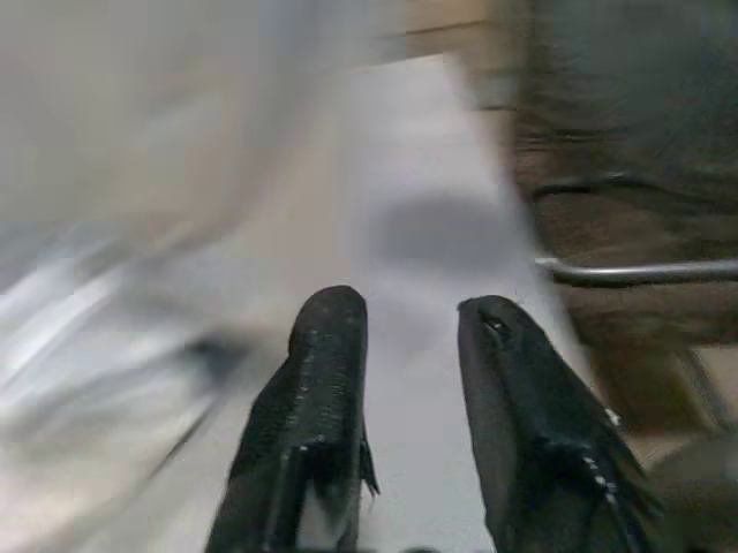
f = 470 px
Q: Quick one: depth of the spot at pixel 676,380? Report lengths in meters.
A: About 0.785 m
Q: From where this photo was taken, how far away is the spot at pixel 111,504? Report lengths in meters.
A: About 0.188 m
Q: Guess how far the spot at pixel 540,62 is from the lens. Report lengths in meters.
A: About 0.878 m
